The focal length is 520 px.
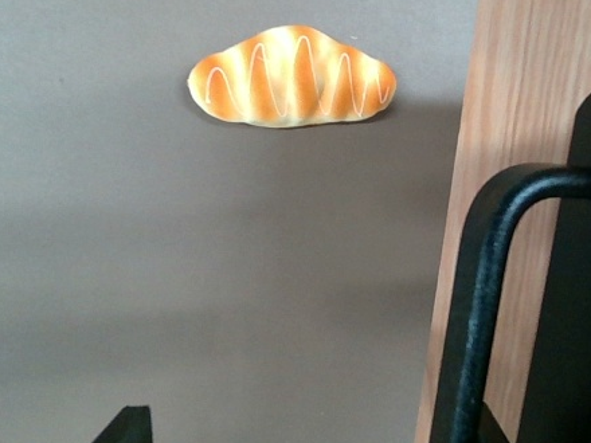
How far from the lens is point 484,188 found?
0.419 feet

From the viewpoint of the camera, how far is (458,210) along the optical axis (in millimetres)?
205

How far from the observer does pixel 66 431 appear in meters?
0.392

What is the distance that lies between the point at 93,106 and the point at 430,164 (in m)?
0.235

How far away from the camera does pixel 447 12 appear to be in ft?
1.182

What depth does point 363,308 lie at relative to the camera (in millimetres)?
396

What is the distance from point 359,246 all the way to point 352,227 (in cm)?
1.5

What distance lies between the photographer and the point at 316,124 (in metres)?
0.352

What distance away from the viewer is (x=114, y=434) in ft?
0.437

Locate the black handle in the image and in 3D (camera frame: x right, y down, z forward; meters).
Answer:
[544,334], at (0.073, 0.033, 0.147)

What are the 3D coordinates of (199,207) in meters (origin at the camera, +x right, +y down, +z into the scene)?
(-0.066, -0.010, 0.370)

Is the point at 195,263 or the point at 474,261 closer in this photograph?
the point at 474,261

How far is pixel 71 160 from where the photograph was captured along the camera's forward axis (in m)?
0.356

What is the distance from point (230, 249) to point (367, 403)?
16.7 centimetres

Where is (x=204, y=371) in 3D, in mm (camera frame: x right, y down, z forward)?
(-67, 111, 393)

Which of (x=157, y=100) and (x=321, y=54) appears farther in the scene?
(x=157, y=100)

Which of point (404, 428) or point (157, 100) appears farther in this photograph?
point (404, 428)

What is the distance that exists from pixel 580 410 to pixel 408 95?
0.906 ft
